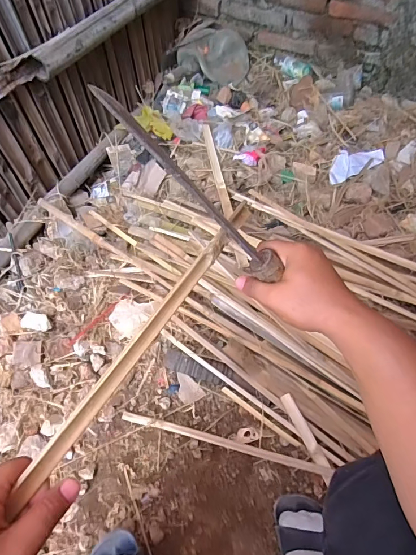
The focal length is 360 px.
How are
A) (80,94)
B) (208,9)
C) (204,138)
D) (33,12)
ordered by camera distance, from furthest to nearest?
(208,9) → (204,138) → (80,94) → (33,12)

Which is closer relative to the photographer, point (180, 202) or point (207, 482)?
point (207, 482)

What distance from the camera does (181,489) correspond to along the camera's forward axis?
68.6 cm

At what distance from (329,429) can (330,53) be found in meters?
1.217

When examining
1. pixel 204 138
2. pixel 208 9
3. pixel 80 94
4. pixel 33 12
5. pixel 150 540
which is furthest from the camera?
pixel 208 9

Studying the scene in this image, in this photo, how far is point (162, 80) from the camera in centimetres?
125.9

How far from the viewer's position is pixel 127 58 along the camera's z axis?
1135mm

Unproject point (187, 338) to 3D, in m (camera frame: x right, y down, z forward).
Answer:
(-0.046, 0.135, 0.805)

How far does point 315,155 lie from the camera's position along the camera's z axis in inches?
43.59

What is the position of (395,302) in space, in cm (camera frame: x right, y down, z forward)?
(42.1, 5.5, 81.5)

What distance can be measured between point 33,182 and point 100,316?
400 mm

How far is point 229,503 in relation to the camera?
671mm

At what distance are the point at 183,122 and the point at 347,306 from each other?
3.210 feet

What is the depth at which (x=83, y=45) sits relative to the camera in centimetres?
87.8

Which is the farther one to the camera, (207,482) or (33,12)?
(33,12)

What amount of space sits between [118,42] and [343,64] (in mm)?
754

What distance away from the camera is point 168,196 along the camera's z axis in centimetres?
104.8

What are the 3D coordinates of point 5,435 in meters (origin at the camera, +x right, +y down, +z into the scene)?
(-0.395, 0.308, 0.707)

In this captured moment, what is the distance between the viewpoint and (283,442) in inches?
28.12

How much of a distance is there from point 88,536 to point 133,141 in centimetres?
102.9

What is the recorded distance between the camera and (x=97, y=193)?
3.484 feet

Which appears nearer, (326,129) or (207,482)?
(207,482)

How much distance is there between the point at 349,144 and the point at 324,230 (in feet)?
1.300
